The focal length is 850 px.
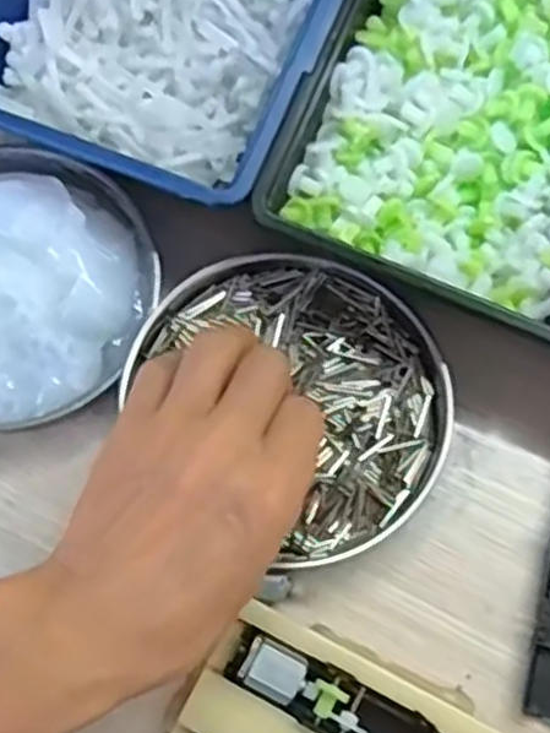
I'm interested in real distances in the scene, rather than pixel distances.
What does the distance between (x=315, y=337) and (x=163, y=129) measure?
11.3cm

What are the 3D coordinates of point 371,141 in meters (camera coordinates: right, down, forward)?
(0.041, -0.096, 0.377)

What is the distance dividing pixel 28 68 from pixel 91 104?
0.034 m

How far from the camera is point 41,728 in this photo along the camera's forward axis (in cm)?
25.6

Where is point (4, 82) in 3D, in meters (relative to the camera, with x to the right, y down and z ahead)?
(-0.119, -0.124, 0.377)

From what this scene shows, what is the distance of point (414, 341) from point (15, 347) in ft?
0.566

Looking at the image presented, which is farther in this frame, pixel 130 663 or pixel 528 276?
pixel 528 276

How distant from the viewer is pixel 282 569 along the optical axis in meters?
0.336

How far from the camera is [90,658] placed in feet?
0.863

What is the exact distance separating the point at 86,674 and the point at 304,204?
8.24 inches

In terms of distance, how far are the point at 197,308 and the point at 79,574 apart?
0.143m

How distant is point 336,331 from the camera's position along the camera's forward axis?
37.7cm

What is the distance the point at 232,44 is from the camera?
0.392 metres

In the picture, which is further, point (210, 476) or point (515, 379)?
point (515, 379)

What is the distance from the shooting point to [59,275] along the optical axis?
14.27 inches

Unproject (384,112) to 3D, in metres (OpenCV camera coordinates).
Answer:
(0.046, -0.108, 0.375)

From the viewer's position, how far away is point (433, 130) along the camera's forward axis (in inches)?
14.85

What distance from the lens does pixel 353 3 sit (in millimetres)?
372

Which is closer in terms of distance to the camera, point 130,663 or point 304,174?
point 130,663

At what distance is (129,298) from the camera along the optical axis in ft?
1.249

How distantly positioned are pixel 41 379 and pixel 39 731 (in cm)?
15.4
